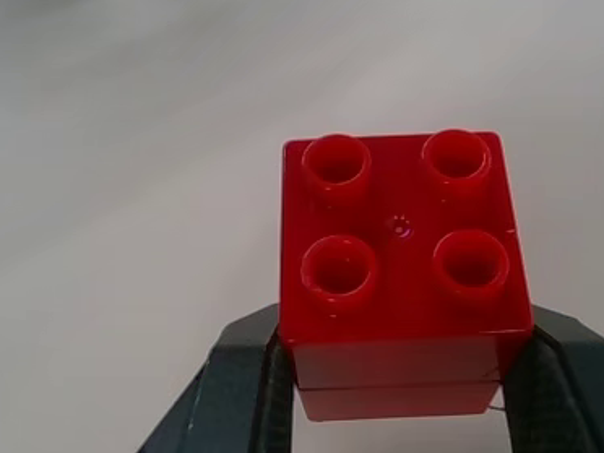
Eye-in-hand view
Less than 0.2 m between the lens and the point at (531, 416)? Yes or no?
yes
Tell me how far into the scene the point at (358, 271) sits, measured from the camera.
0.081 m
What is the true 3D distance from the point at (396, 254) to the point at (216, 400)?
0.030 m
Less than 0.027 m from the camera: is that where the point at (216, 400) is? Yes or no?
no
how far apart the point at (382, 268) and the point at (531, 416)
0.026 m
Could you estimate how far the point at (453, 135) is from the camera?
0.087 m
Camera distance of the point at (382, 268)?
0.082 m
